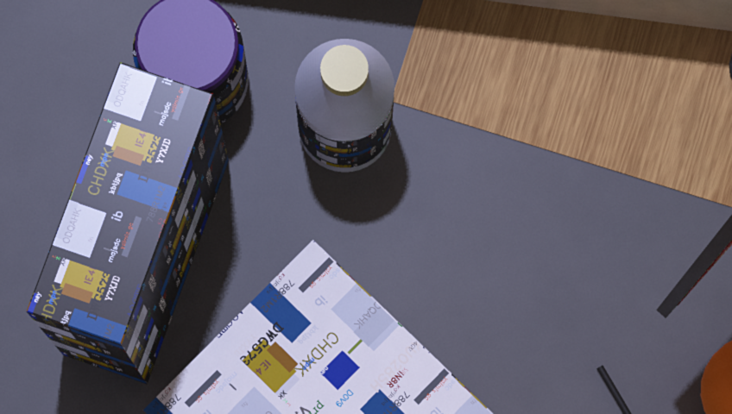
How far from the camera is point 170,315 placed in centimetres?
177.1

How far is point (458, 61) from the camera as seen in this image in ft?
5.960

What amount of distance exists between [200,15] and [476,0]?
218mm

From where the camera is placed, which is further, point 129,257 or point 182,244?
point 182,244

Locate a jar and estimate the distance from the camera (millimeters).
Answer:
[194,49], 1706 millimeters

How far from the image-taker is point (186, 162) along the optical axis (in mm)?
1594

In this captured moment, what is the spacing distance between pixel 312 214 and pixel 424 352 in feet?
0.423

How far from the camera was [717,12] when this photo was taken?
1.780 m

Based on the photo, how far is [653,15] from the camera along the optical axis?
180.9cm

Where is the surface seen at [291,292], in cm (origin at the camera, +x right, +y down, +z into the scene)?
(-5.0, 5.7, 175.4)

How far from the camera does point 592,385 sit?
1.777 m

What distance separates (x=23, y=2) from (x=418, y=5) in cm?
27.4

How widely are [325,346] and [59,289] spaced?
0.235 metres

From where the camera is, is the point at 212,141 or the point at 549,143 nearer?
the point at 212,141

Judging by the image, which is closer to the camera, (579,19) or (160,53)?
(160,53)

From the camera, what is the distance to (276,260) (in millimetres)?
1792

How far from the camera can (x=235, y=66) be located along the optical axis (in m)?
1.721

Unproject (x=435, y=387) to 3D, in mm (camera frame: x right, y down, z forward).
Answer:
(46, 120, 1743)
